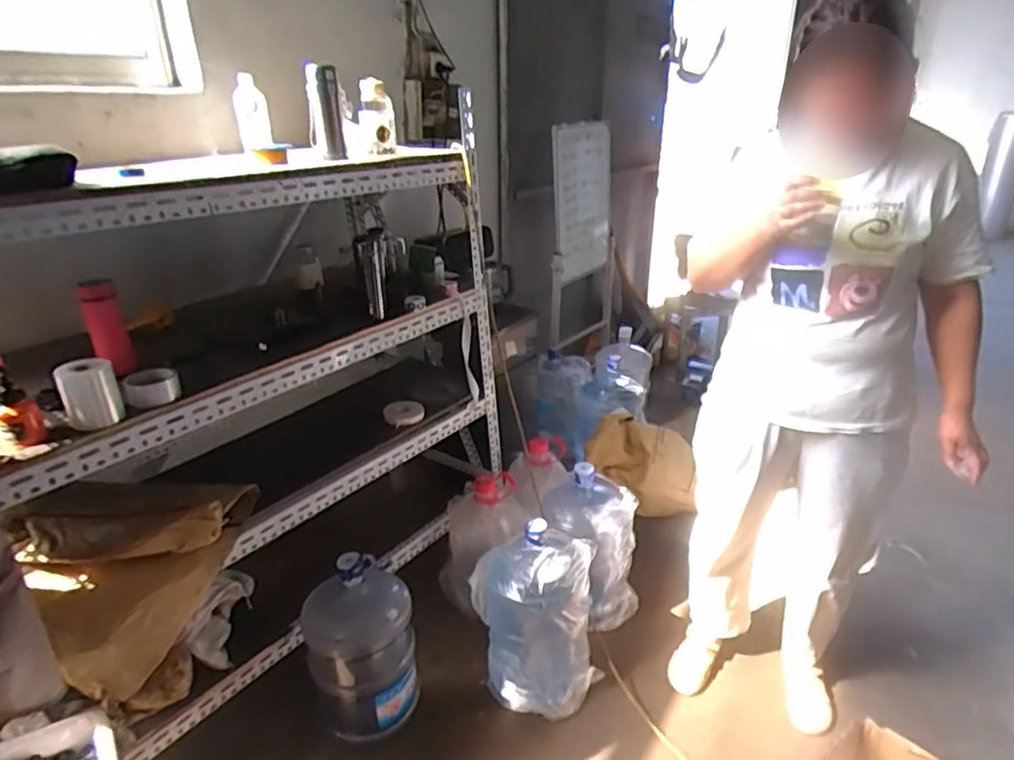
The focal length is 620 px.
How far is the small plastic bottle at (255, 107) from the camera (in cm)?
147.6
